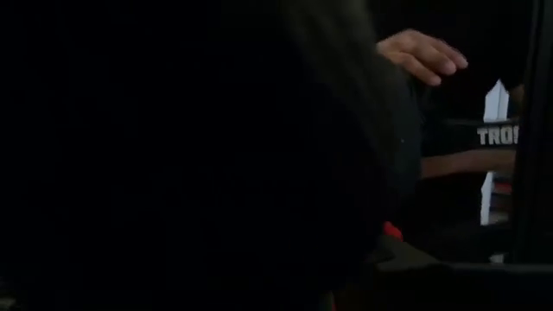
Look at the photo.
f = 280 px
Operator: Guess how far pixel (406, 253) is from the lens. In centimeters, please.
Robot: 6.2
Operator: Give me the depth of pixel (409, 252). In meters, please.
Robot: 0.063
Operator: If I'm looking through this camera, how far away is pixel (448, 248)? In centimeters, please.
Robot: 41.6
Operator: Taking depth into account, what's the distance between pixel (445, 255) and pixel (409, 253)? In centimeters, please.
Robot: 43.4
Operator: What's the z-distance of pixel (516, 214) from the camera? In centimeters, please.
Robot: 18.5
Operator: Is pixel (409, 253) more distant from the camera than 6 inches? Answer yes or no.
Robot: No.
